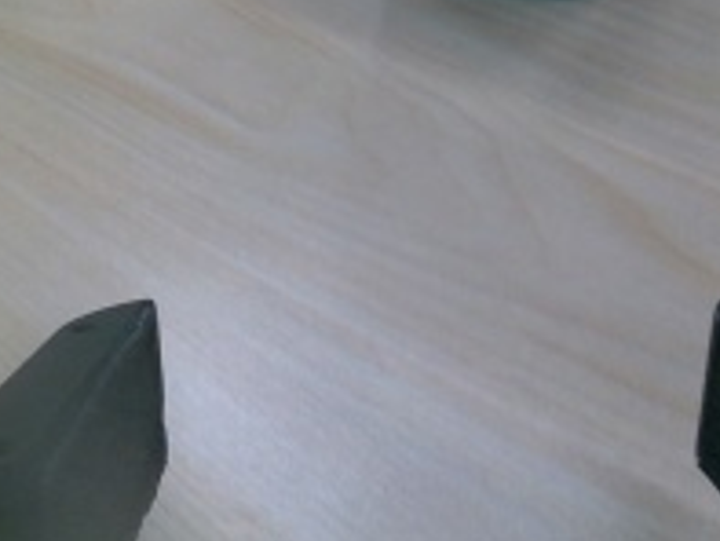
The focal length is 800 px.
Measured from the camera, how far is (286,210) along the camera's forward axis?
0.551 ft

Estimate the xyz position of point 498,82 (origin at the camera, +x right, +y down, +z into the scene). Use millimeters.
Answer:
(32, -43, 183)

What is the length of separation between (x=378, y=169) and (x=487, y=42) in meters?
0.05

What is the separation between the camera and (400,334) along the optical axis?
14.7 cm

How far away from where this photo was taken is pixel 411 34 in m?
0.20

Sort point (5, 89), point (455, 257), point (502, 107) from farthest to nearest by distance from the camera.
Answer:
point (5, 89)
point (502, 107)
point (455, 257)

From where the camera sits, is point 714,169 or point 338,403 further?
point 714,169

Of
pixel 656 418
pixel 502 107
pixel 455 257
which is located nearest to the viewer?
pixel 656 418

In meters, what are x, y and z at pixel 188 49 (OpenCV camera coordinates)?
(-0.044, -0.056, 0.204)

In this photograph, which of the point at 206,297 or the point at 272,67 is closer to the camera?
the point at 206,297

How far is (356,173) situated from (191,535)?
0.08 meters

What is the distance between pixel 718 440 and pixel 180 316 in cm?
10.0

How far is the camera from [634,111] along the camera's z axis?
172 millimetres

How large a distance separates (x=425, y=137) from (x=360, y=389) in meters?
0.06

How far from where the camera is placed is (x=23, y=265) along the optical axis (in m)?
0.17

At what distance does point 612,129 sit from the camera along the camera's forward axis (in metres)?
0.17

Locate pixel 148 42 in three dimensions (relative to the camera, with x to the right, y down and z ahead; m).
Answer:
(-0.055, -0.059, 0.208)

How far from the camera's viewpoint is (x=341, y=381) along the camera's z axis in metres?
0.14

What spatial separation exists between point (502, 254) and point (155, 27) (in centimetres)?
11.6

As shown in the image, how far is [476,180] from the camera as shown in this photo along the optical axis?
166 mm

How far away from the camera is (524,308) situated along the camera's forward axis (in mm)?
147

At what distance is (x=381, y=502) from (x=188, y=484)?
0.110 ft
